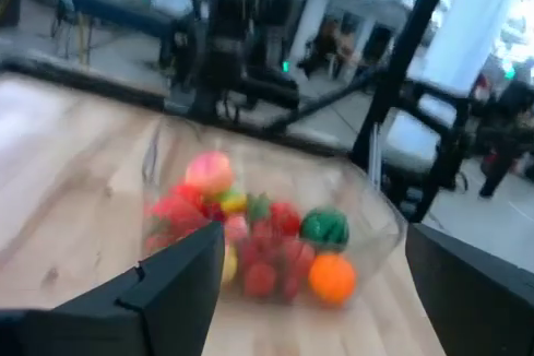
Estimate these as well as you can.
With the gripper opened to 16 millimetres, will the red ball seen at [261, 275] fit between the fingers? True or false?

false

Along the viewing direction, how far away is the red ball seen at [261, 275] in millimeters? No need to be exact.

331 millimetres

